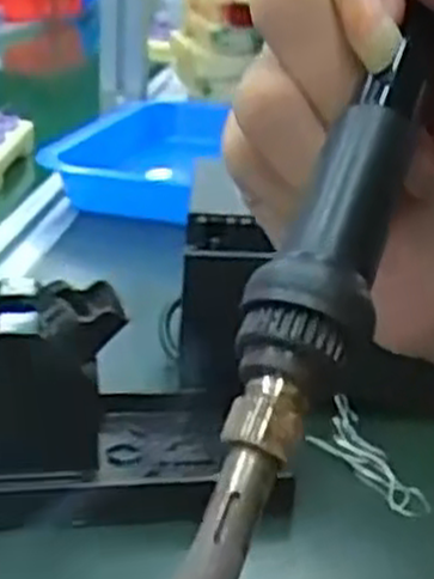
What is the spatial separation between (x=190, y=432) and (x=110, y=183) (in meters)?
0.294

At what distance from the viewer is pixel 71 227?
2.125 feet

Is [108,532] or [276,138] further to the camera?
[108,532]

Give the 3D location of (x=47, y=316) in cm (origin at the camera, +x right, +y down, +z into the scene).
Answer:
(-5.8, 0.9, 32.2)

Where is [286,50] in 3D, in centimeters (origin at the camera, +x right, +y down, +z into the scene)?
(1.4, -4.8, 19.4)

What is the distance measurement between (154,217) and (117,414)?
290 millimetres

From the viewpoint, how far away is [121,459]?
351 millimetres

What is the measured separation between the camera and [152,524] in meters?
0.326

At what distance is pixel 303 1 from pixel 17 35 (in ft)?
5.165

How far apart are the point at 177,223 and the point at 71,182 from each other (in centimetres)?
8.0

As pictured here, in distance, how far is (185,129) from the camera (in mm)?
880

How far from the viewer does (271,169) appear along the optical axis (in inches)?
8.03

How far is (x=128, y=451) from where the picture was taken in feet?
1.171

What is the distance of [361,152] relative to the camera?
0.171m

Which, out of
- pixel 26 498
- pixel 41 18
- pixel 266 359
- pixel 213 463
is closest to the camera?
pixel 266 359

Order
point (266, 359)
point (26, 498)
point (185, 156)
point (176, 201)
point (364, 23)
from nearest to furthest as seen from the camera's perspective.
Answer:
point (266, 359) < point (364, 23) < point (26, 498) < point (176, 201) < point (185, 156)

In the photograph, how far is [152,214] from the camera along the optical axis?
653 mm

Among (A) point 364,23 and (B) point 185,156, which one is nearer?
(A) point 364,23

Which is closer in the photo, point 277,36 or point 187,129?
point 277,36

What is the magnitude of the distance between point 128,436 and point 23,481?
60 millimetres

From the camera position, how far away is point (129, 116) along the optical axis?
2.684ft

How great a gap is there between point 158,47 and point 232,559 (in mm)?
1301

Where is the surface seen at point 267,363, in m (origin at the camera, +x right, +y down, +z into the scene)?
(0.008, 0.012, 0.152)
